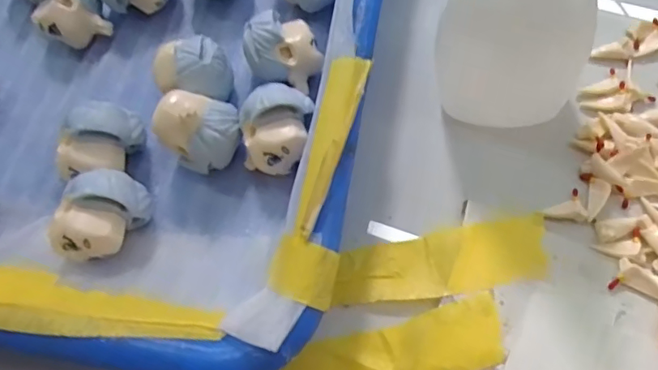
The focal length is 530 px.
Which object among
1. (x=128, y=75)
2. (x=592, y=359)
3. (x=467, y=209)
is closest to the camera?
(x=592, y=359)

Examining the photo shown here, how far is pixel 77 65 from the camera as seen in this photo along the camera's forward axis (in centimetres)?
20.7

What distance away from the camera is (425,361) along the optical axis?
0.501 feet

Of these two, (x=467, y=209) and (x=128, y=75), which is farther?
(x=128, y=75)

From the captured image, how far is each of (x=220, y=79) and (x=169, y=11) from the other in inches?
1.96

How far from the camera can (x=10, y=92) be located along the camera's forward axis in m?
0.208

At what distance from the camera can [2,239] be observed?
0.605ft

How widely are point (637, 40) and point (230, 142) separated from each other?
149mm

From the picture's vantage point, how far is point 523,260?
0.520 feet

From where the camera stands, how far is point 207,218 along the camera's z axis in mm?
179

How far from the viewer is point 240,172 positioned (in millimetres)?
182

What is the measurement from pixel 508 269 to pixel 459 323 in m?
0.022

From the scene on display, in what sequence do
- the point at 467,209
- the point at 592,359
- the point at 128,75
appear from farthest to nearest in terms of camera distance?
1. the point at 128,75
2. the point at 467,209
3. the point at 592,359

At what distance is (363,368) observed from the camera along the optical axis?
0.519 feet

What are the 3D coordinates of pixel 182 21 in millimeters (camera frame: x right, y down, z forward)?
(-56, -63, 208)

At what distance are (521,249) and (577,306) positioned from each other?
0.023 m

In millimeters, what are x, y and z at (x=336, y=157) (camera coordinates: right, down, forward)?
(3, -8, 149)

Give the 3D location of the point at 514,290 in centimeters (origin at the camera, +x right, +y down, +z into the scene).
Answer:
(5.6, 3.1, 15.5)

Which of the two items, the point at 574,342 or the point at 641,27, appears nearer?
the point at 574,342

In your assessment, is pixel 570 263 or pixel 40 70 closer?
pixel 570 263

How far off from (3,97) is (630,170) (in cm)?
22.2

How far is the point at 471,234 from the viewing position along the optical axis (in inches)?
6.44
